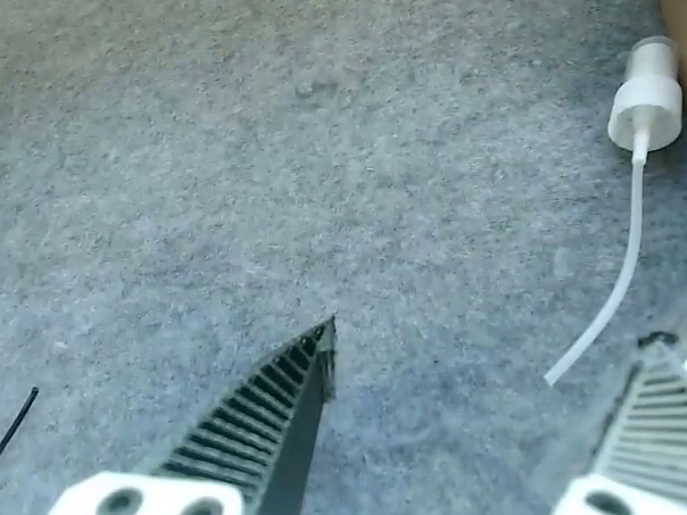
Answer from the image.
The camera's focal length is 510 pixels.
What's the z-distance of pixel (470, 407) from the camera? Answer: around 16.4 cm
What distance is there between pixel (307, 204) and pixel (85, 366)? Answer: around 11.4 cm
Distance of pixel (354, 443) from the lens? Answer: around 16.9 cm
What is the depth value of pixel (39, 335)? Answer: around 23.0 cm
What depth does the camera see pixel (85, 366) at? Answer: around 21.5 cm
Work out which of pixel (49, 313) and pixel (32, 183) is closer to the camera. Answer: pixel (49, 313)
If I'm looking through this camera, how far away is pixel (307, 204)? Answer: around 22.3 cm
